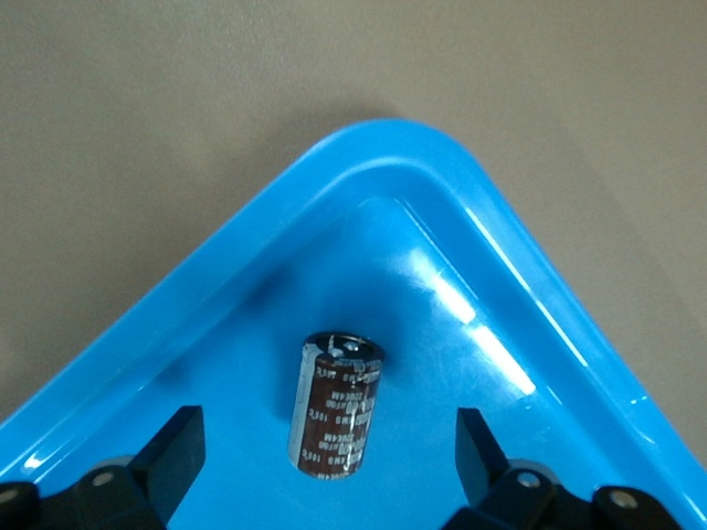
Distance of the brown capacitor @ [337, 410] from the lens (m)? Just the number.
0.145

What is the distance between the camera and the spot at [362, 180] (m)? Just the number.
0.137

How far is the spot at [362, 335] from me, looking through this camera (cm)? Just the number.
17.1

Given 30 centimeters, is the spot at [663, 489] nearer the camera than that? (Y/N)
Y

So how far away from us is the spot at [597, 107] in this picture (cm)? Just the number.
16.1

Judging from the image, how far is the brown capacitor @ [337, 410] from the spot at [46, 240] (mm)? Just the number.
123

